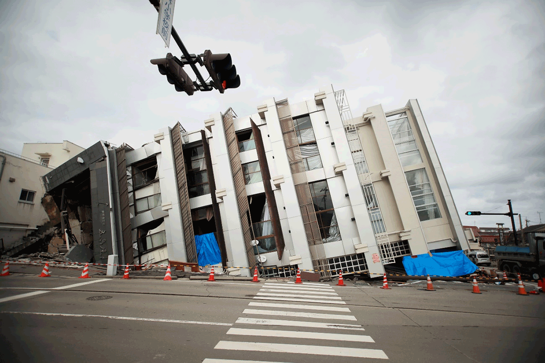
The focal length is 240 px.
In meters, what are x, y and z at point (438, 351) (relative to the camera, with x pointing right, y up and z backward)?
(3.73, -3.84, -5.47)

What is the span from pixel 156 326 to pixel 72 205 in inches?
1086

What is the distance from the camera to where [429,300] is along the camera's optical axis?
35.1 ft

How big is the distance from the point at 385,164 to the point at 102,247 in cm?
2594

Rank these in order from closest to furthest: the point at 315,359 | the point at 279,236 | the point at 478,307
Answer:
the point at 315,359 → the point at 478,307 → the point at 279,236

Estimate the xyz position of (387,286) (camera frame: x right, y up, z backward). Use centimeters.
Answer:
(660, -603, -1399)

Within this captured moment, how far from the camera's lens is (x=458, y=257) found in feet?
56.4

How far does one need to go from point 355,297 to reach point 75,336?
1019 cm

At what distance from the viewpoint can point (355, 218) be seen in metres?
18.3

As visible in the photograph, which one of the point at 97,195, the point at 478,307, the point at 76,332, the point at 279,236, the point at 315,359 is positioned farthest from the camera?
the point at 97,195

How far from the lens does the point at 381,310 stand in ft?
28.8

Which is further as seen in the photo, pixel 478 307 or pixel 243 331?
pixel 478 307

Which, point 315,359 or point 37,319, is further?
point 37,319

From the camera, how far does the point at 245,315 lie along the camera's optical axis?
7.82 metres

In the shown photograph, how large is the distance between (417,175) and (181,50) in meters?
22.3

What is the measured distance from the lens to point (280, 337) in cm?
605

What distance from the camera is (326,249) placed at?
1858 cm

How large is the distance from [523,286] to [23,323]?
20687 mm

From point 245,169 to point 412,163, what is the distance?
1483 centimetres

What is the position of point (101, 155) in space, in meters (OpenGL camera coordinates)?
(-16.55, 2.49, -23.48)

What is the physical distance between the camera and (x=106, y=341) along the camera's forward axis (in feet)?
18.7

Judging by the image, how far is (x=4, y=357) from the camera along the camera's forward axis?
15.7 ft

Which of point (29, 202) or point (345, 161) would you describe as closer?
point (345, 161)
